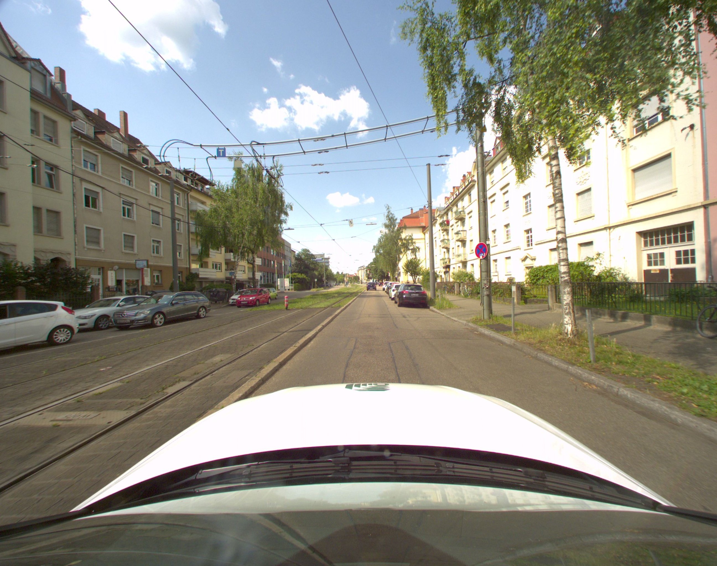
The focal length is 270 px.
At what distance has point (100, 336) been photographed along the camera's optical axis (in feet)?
31.1

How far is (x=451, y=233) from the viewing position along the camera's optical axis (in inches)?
1784

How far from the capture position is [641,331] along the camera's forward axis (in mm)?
6561

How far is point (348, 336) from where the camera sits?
303 inches

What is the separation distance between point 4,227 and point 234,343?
2089 cm

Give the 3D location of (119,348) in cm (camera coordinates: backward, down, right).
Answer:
(-696, 172, -633)

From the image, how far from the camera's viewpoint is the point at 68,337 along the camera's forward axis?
8.43 meters

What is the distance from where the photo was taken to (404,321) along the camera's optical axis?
34.3ft

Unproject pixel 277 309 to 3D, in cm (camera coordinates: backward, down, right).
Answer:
(-1587, 165, -506)

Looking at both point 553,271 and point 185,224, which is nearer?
point 553,271

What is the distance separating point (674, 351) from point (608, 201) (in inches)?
548

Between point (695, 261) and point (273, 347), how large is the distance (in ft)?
54.4

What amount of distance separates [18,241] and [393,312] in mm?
23632

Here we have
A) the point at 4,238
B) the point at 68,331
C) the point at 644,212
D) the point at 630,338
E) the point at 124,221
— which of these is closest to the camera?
the point at 630,338

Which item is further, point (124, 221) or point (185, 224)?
point (185, 224)

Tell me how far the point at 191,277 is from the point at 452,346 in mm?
36750

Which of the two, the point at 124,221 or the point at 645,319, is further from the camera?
the point at 124,221

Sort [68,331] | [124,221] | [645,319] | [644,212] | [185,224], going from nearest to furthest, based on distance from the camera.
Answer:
[645,319]
[68,331]
[644,212]
[124,221]
[185,224]

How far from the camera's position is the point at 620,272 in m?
14.5

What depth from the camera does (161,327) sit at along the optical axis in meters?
10.3

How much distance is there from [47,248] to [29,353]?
1945cm

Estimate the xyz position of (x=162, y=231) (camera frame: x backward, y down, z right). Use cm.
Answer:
(-3016, -559, -2262)

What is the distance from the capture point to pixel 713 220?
10.4 meters
